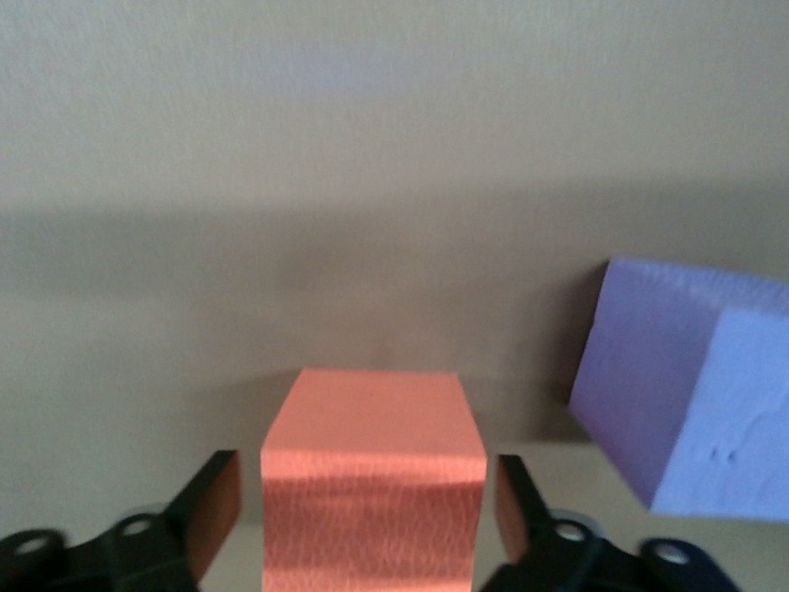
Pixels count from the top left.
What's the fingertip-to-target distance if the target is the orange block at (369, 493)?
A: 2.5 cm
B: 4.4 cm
B
